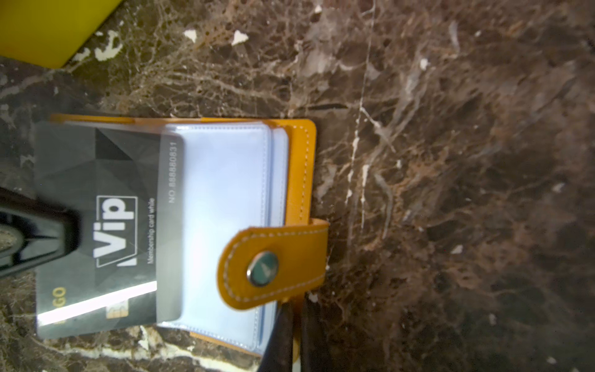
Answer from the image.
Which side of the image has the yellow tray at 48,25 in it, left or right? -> left
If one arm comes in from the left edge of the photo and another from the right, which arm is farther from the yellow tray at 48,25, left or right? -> right
